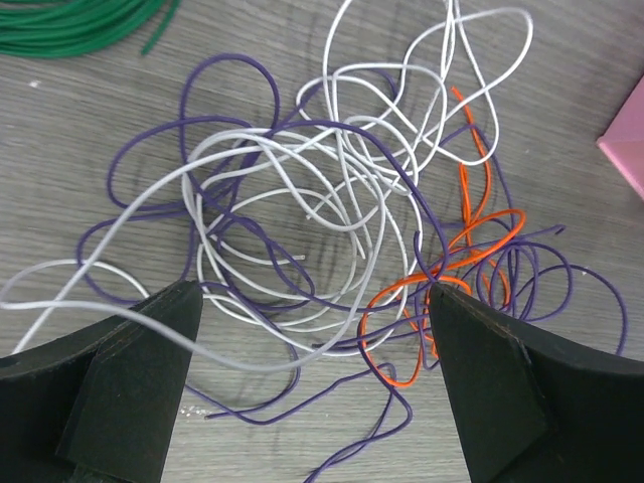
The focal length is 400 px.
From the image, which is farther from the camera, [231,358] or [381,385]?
[381,385]

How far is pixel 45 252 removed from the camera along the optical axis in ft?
0.521

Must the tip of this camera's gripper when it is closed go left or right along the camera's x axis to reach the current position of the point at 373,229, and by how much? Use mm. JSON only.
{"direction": "right", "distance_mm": 29}

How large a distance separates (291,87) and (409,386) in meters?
0.175

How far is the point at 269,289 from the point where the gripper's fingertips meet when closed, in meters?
0.048

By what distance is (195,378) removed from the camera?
18.9cm

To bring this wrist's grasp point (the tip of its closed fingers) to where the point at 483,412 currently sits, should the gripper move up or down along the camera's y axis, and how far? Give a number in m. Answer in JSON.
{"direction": "down", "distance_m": 0.026}

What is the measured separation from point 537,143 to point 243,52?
6.71 inches

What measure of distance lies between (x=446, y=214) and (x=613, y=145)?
0.381 feet

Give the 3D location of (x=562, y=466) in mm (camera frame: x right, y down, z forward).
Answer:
(45, 41, 72)

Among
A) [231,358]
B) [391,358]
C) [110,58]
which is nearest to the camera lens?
[110,58]

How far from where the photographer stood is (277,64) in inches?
6.83

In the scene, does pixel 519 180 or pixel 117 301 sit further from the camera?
pixel 519 180

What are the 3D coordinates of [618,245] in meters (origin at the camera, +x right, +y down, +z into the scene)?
(0.199, 0.001, 0.263)

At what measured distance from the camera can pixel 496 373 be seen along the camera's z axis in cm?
9.4

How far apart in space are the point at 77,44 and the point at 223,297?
11.5 centimetres

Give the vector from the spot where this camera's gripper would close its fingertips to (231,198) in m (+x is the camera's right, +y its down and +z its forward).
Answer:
(-0.037, -0.038, 0.026)

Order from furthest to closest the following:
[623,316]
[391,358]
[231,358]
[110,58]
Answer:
[623,316] > [391,358] > [231,358] > [110,58]

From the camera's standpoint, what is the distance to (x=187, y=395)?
18.9 cm

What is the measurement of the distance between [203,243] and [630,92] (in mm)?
267

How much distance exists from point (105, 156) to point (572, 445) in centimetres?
17.5

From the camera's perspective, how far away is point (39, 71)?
0.483 feet

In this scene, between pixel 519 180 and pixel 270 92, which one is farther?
pixel 519 180

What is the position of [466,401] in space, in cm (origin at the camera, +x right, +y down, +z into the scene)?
(4.2, 4.6, 11.4)

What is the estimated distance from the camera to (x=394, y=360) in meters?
0.223

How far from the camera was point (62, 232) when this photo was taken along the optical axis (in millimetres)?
160

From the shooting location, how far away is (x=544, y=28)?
0.213m
